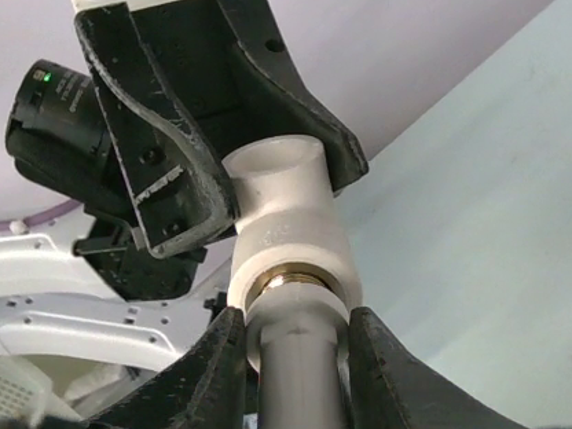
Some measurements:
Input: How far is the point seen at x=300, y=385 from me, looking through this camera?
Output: 0.117 m
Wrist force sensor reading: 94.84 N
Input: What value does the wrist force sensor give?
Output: 94.84 N
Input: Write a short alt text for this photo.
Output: Two pale plastic pipe parts meet at a brass-coloured ring, held between black robot jaws.
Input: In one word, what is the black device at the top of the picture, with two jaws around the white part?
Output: Gripper
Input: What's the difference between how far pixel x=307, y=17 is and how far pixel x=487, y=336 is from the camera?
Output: 0.207 m
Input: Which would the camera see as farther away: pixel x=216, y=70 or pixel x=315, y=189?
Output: pixel x=216, y=70
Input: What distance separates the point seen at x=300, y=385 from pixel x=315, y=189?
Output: 0.072 m
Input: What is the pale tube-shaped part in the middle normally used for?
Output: Joining pipes
